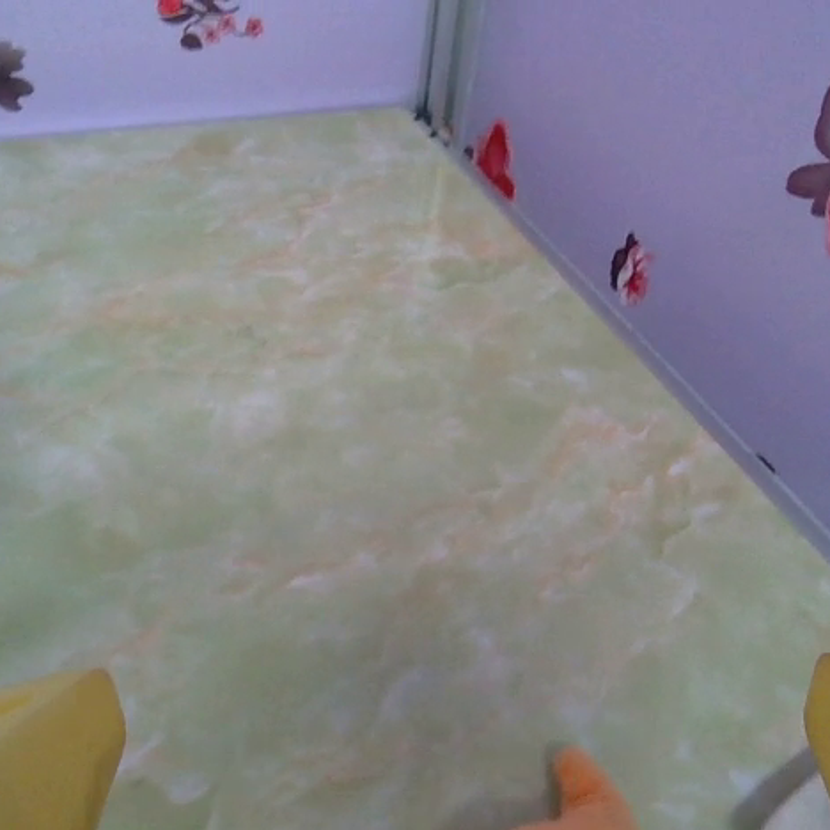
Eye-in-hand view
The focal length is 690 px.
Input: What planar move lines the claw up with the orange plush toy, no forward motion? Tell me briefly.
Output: You'd go 4.0 centimetres to the right and 11.4 centimetres down.
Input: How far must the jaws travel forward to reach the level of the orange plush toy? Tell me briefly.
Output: Approximately 6.3 centimetres.
